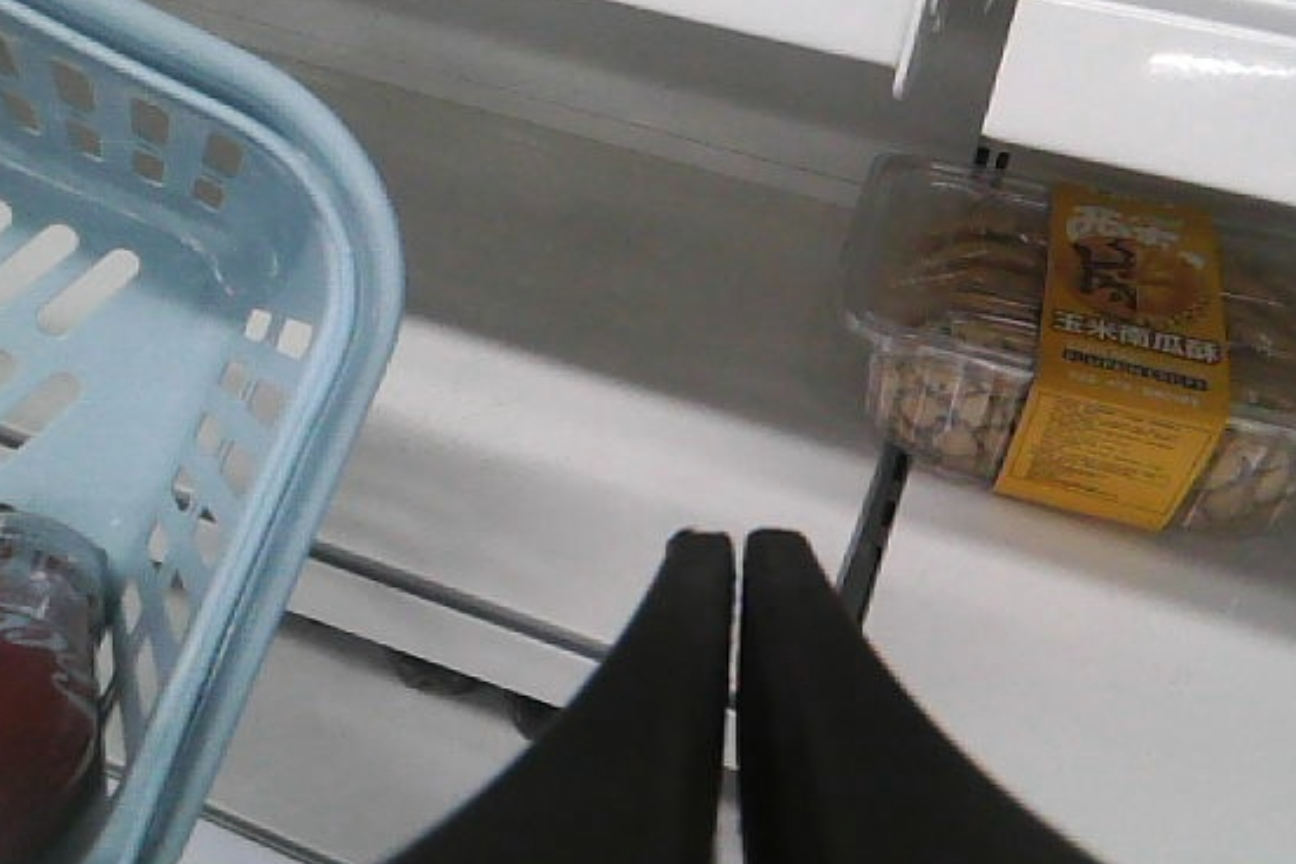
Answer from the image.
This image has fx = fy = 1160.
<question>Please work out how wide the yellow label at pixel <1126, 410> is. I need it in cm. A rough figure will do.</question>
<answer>7 cm</answer>
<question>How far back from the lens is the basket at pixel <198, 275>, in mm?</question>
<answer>306 mm</answer>
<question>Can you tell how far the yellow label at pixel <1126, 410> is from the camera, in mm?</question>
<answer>461 mm</answer>
